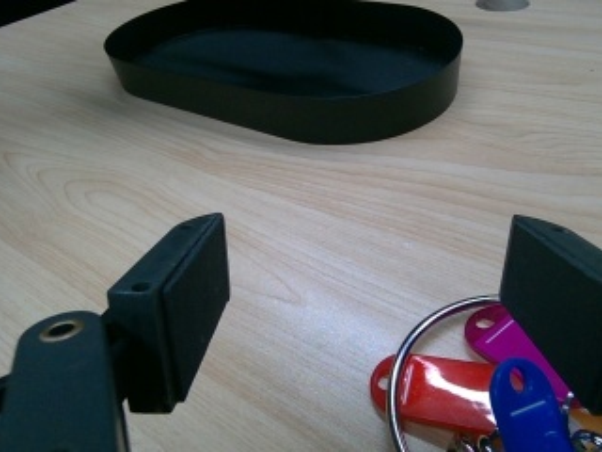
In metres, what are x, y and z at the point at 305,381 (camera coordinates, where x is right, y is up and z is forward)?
(0.002, -0.054, 0.142)

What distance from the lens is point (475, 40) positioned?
1.063 feet

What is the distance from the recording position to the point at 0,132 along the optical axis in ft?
1.03

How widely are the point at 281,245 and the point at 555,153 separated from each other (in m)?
0.15

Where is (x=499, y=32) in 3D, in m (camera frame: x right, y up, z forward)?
(0.167, 0.162, 0.330)

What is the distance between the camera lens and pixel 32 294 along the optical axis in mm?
192

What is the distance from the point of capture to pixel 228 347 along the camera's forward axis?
0.16 meters

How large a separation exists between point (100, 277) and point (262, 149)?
4.43 inches

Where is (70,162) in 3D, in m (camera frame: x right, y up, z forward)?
(-0.146, 0.040, 0.271)

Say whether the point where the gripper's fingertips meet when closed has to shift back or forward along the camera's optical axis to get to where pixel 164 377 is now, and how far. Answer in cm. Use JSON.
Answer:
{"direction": "back", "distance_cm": 4.3}

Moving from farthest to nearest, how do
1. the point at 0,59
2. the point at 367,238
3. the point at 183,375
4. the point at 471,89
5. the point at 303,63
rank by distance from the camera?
1. the point at 0,59
2. the point at 303,63
3. the point at 471,89
4. the point at 367,238
5. the point at 183,375

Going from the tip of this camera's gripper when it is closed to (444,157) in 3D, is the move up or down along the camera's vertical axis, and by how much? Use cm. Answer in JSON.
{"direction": "up", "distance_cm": 4.4}

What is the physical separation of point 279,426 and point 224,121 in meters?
0.21

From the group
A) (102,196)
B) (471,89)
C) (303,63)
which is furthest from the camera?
(303,63)

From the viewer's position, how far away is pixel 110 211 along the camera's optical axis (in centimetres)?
22.7

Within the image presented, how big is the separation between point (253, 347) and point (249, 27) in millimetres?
345

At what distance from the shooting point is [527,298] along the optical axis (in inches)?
3.38

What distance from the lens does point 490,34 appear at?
33.0cm

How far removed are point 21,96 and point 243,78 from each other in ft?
0.62

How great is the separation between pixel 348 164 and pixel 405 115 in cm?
4.6

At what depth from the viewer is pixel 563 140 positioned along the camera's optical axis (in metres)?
0.22

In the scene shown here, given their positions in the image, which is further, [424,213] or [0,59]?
[0,59]

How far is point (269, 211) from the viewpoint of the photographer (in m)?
0.21

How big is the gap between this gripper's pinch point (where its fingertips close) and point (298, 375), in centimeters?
5.9

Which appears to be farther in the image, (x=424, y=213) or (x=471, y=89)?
(x=471, y=89)

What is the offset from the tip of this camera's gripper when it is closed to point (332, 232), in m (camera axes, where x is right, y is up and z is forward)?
(-0.003, 0.003, 0.080)
